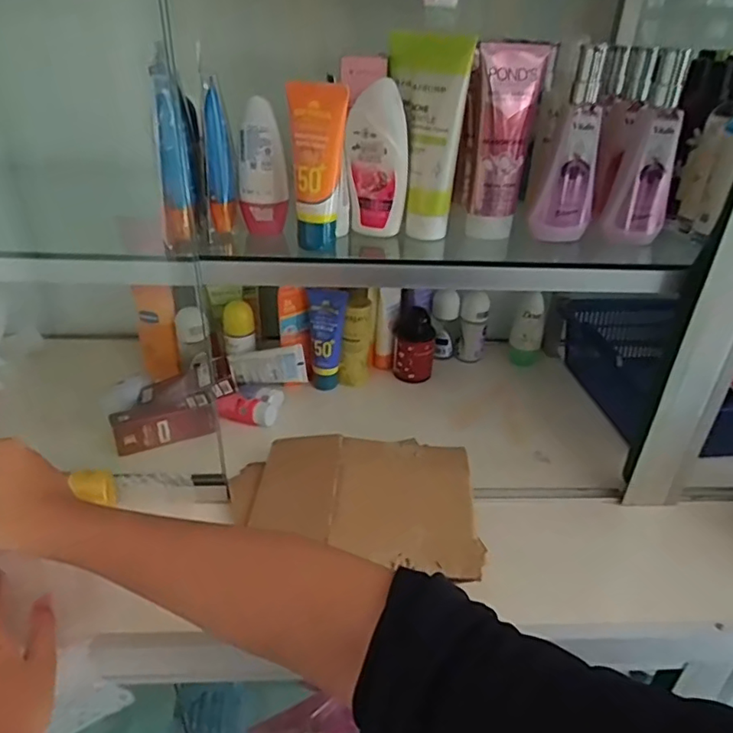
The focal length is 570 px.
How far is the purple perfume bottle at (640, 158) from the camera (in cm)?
50.3
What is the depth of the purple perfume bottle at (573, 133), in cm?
49.8
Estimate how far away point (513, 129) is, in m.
0.485
